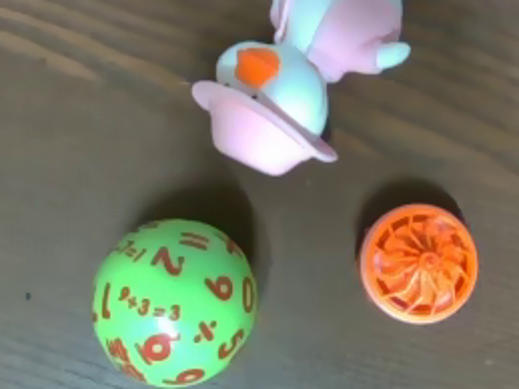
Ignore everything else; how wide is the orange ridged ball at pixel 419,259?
Around 52 millimeters across.
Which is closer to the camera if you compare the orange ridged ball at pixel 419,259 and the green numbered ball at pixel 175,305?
Looks like the green numbered ball.
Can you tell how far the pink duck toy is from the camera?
About 266 millimeters from the camera.
